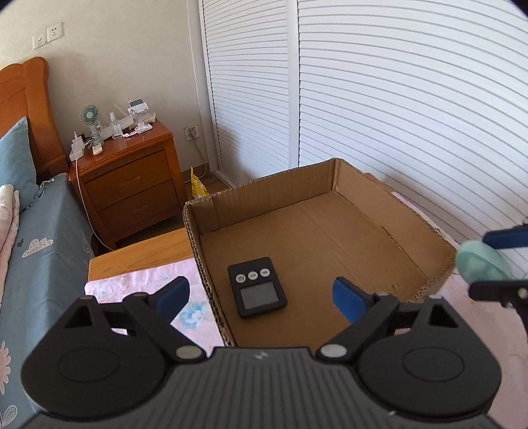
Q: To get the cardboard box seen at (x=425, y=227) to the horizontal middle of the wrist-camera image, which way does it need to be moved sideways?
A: left
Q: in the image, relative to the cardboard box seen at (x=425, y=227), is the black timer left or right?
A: left
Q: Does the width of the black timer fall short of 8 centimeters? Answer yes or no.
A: yes
